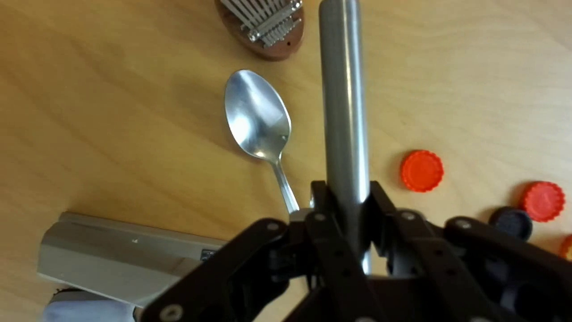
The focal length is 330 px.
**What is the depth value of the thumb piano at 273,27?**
about 21.8 centimetres

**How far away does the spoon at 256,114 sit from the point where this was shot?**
about 22.8 centimetres

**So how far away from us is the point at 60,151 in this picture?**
about 23.4 centimetres

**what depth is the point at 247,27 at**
about 21.6 centimetres

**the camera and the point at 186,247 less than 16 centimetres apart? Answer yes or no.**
no

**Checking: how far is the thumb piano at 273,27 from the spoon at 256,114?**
about 5.9 centimetres

